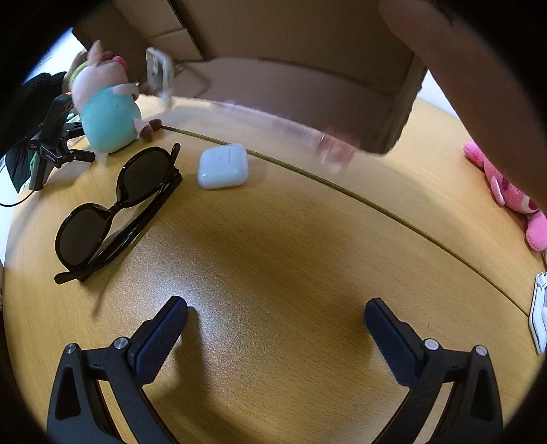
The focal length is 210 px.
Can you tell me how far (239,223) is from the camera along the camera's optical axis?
0.491 ft

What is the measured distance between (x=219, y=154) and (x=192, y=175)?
3.9cm

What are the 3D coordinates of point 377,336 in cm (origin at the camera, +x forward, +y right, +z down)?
(8.7, 5.1, 5.0)

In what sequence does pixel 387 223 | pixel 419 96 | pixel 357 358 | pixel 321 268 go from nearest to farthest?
pixel 357 358, pixel 321 268, pixel 387 223, pixel 419 96

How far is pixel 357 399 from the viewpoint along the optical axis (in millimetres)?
79

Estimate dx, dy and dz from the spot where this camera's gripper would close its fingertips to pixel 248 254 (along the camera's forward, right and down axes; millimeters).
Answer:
(5, -18, -25)

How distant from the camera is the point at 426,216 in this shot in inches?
6.15

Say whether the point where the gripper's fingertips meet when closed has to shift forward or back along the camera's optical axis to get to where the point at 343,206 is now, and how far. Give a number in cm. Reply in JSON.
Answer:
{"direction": "forward", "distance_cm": 3.0}

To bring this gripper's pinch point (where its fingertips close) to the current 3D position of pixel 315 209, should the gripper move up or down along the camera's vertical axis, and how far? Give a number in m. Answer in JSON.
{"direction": "up", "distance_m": 0.057}

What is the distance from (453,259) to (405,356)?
0.401 ft

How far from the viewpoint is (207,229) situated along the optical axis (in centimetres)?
14.6

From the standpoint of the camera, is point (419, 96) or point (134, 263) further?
point (419, 96)

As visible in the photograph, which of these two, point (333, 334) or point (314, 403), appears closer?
point (314, 403)

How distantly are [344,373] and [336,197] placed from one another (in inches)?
5.07

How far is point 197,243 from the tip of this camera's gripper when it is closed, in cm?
6.4

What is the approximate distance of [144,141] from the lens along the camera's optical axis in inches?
9.42

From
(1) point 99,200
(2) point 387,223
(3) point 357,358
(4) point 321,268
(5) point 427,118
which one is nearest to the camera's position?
(3) point 357,358

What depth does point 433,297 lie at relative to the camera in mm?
111

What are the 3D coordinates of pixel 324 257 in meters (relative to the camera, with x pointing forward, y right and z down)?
(0.133, 0.032, 0.013)

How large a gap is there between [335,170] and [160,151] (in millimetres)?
157

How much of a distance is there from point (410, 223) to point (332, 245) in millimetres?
78

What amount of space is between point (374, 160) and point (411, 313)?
0.533 feet

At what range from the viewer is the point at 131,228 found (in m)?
0.141

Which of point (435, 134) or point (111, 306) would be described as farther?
point (435, 134)

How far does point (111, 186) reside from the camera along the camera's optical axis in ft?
0.608

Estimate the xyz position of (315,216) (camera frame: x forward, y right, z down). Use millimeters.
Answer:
(153, 30, -15)

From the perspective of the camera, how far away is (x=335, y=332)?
0.104 metres
